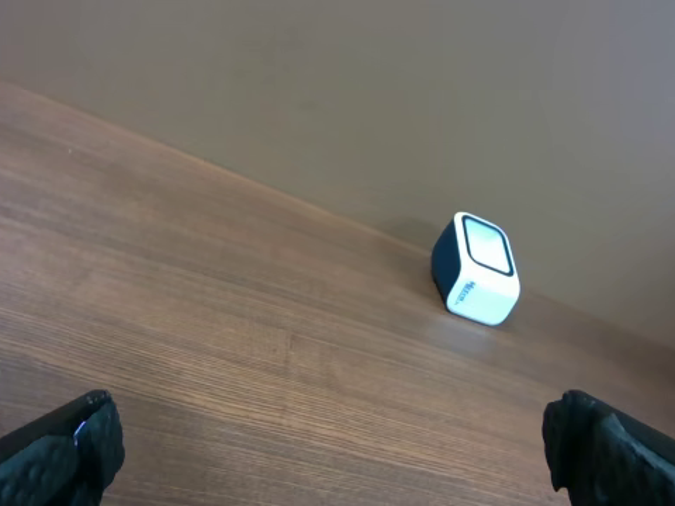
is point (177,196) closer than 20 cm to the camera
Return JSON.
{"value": false}
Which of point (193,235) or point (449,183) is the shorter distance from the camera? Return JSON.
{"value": "point (193,235)"}
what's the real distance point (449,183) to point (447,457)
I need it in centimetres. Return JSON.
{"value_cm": 38}
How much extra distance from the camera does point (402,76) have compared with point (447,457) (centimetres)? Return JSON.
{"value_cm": 20}
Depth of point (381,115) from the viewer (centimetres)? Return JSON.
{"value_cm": 58}
